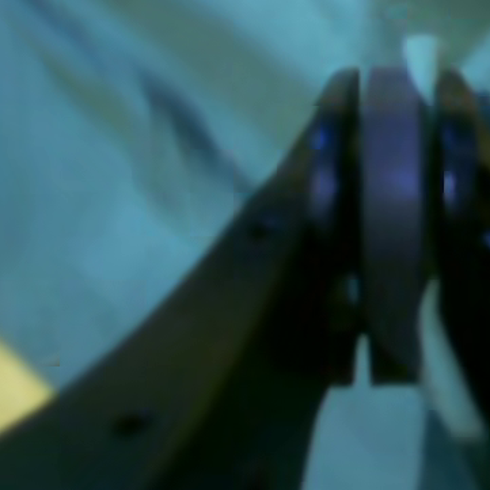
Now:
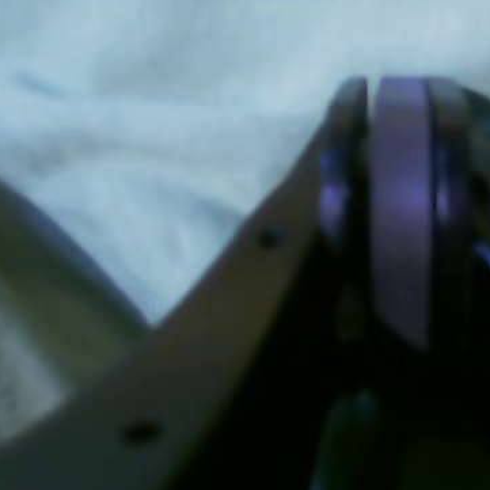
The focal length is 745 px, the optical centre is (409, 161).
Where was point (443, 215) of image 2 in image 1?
moved
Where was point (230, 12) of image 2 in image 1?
out of view
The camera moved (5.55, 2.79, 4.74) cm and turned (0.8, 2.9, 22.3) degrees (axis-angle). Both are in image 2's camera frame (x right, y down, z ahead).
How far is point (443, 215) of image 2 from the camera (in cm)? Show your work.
Same point in image 1: it moved, so can't triangulate
Estimated depth ≈ 8.9 cm
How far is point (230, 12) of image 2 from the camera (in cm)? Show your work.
Same point in image 1: out of view, so can't triangulate
Estimated depth ≈ 12.8 cm
